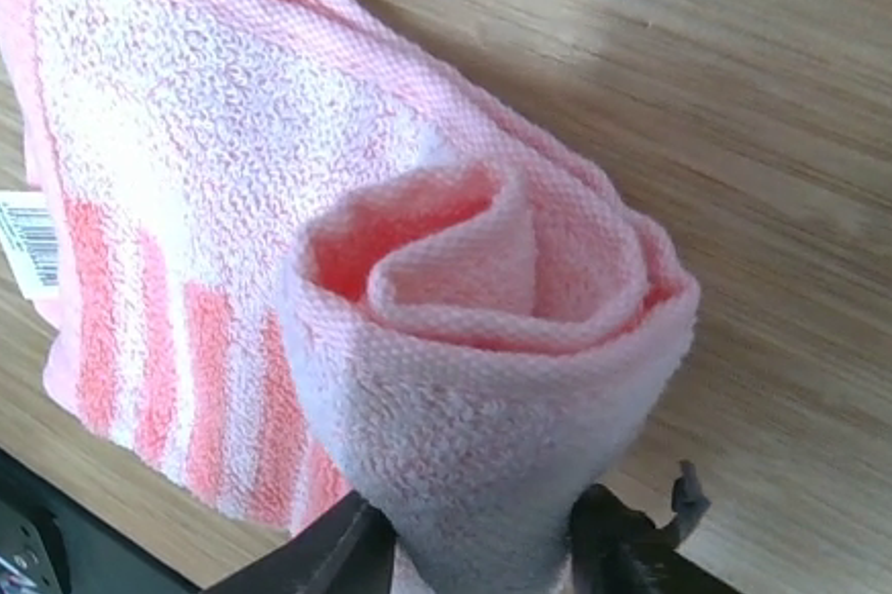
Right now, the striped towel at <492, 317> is 0.054 meters from the gripper tips.
